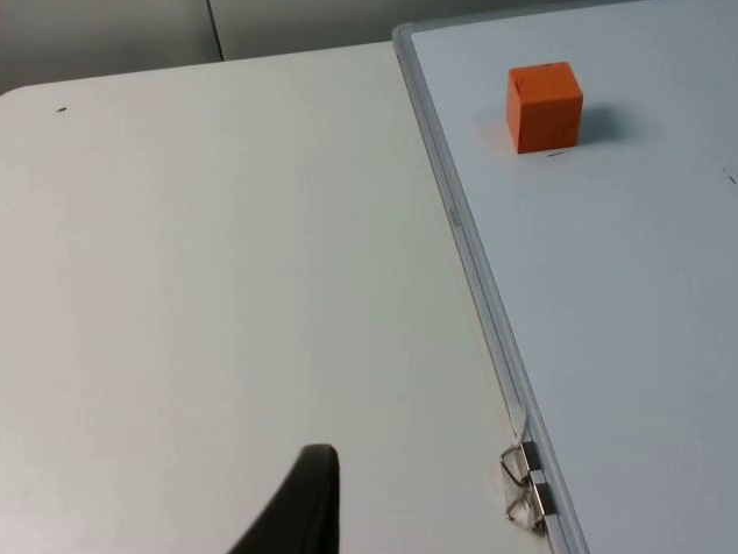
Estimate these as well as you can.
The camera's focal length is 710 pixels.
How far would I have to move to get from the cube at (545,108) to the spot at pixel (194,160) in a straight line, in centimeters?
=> around 30.7cm
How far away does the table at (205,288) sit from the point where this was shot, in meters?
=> around 0.539m
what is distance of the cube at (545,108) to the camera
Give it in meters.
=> around 0.571m
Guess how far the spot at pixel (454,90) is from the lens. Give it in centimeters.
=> around 67.7cm
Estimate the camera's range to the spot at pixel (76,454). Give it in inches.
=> around 17.7in
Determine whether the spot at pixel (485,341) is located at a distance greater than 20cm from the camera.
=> yes
